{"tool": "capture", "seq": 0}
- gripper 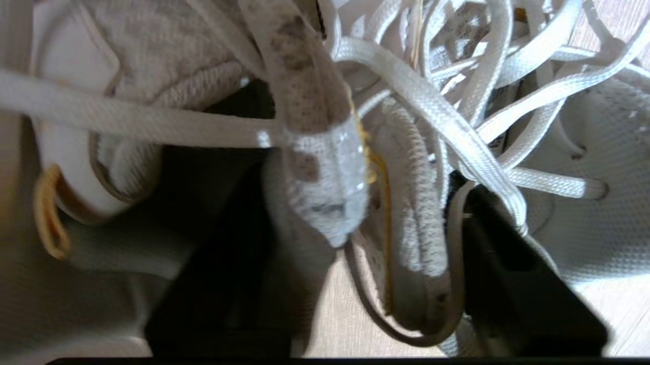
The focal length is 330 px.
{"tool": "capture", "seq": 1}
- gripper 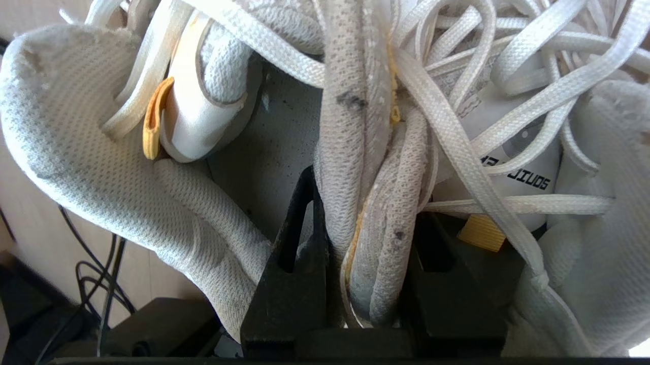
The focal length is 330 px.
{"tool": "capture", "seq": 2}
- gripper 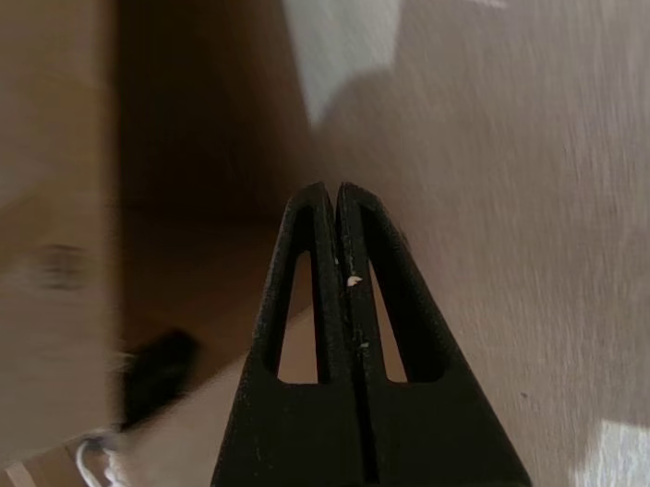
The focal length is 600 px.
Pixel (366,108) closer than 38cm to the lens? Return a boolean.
true

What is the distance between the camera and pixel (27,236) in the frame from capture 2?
Its depth is about 12.4cm.

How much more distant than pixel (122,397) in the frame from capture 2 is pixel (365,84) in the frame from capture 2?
About 5.3cm.

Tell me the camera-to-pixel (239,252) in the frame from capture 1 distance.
15.2cm or so.

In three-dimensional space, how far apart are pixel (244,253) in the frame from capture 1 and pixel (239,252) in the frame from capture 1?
About 0.3cm, straight-line.

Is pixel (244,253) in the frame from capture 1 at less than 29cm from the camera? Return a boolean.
true

